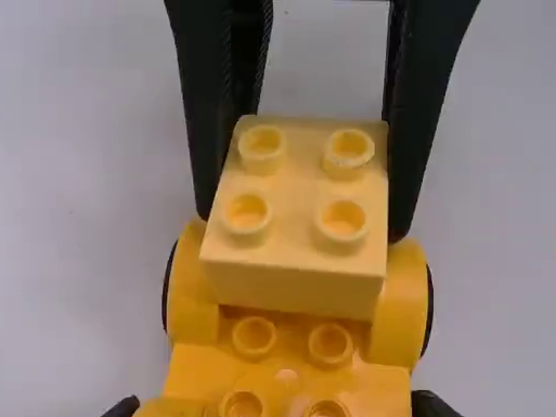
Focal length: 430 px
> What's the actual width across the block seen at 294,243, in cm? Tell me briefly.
3.1 cm wide.
